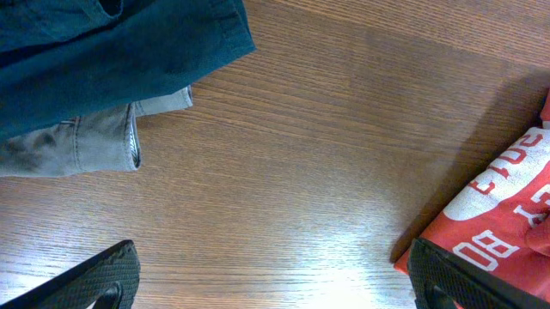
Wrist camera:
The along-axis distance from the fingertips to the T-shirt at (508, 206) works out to 15.2 cm.
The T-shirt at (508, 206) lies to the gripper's right.
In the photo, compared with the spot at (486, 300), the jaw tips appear higher.
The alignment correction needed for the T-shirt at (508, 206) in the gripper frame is 22.9 cm right and 9.3 cm down.
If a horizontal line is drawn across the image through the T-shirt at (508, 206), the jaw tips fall below it.
